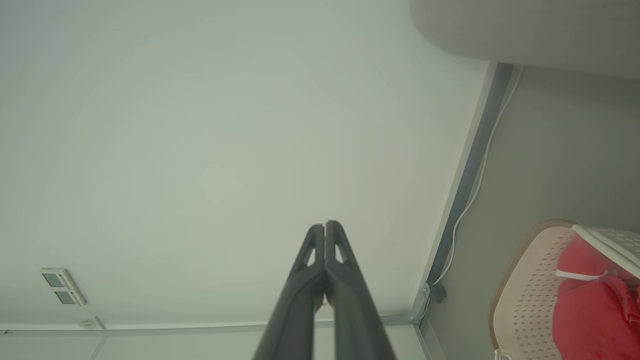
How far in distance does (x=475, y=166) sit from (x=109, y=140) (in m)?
0.994

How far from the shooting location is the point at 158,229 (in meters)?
0.789

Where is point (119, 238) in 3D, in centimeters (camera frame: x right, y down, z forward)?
(-61.5, 17.9, 79.1)

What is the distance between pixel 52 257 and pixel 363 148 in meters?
1.027

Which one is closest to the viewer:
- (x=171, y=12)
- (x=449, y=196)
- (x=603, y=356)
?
(x=603, y=356)

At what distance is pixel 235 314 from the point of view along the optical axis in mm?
977

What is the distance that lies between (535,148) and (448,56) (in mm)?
291

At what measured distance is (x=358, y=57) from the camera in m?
0.643

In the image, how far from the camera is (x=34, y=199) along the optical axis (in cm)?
71.4

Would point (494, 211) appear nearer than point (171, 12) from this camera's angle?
No

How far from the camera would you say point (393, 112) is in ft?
2.313

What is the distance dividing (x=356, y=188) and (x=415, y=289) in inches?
21.20

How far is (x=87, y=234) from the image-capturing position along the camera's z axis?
2.548ft

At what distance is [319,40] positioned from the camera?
621 millimetres

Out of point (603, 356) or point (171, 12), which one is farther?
point (171, 12)

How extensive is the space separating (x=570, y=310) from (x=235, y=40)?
2.608 feet

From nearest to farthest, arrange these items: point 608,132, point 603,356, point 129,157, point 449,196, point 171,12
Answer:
point 603,356 < point 608,132 < point 171,12 < point 129,157 < point 449,196

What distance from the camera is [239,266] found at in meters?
0.878

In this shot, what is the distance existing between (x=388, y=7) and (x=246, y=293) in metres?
0.948

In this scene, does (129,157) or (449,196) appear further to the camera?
(449,196)

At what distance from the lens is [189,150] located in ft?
2.289

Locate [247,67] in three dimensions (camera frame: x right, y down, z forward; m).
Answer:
(-0.165, -0.255, 0.631)

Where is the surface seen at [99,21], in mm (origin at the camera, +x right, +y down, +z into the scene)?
(-458, -328, 563)
